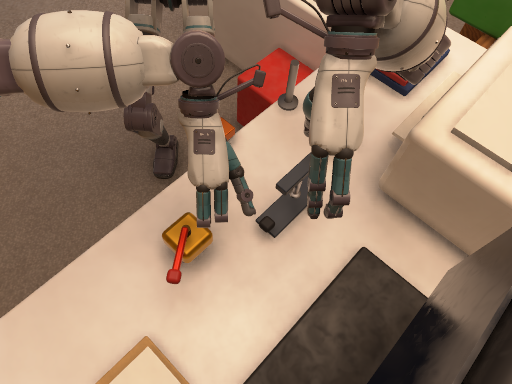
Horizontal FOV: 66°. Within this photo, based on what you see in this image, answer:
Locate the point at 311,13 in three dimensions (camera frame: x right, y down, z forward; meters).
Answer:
(0.216, -0.695, 1.536)

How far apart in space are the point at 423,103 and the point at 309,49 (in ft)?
2.56

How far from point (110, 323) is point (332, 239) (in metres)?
0.49

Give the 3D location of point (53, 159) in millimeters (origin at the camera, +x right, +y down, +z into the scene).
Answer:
(-914, -147, 1780)

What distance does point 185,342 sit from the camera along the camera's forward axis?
0.75 m

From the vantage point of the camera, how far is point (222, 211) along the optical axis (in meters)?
0.66

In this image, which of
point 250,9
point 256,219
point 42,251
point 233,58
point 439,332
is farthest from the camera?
point 233,58

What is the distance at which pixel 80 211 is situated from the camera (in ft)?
5.45

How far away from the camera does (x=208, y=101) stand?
61.2cm

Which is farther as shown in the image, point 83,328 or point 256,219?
point 256,219

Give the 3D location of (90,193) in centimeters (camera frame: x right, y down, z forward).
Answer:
(-71.6, 0.6, 170.5)

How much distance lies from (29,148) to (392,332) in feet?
5.67

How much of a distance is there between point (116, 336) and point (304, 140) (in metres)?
0.62

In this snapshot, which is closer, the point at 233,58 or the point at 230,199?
the point at 230,199

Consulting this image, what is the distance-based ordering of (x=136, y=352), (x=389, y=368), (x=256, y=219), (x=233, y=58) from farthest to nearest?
1. (x=233, y=58)
2. (x=256, y=219)
3. (x=136, y=352)
4. (x=389, y=368)

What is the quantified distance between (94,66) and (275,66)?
1291mm

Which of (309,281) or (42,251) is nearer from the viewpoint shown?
(309,281)

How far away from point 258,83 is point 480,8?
114.5 centimetres

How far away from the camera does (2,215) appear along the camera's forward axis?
1633mm

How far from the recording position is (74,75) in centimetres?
52.8

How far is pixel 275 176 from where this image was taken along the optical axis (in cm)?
94.8

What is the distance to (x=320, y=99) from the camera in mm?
479

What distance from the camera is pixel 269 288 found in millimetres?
812
